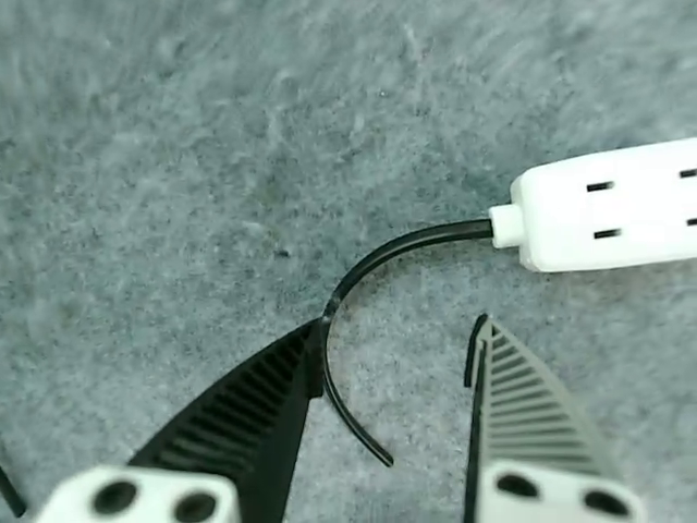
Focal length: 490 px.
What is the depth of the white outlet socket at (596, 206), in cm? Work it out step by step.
Physical span ≈ 2.8 cm
Edge pixels: (590, 154), (604, 268)
Span in pixels = √((604 - 590)² + (268 - 154)²) = 115 px
Depth = focal length × physical span / span in pixels = 490 × 2.8 / 115 = 11.9 cm
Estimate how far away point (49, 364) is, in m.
0.177
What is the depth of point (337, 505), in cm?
18.2
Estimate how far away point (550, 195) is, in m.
0.121
